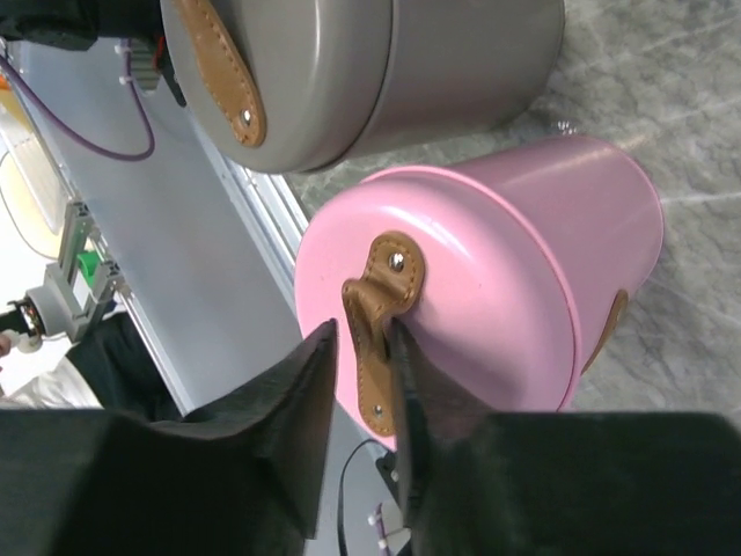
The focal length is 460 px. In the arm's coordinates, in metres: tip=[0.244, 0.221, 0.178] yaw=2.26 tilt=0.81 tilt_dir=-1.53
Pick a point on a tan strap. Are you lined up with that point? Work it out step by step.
Tan strap: at (374, 313)
Where the gripper would land if it went straight down: (362, 332)
Gap right in the image ≈ 0.010 m
Gap up in the image ≈ 0.014 m
Image right, in the arm's axes = (cos(yaw), sin(yaw)) = (cos(2.26), sin(2.26)) = (-0.636, 0.772)
Image up, in the arm's axes = (-sin(yaw), cos(yaw)) = (-0.772, -0.636)
Move = gap right × image right + gap up × image up = 0.010 × (-0.636, 0.772) + 0.014 × (-0.772, -0.636) = (-0.017, -0.001) m
Target = tip + move = (0.244, 0.221) + (-0.017, -0.001) = (0.227, 0.220) m
Length of the move = √((-0.017)² + (-0.001)²) = 0.017 m
Lined up (within 0.02 m)? 0.017 < 0.02, so yes
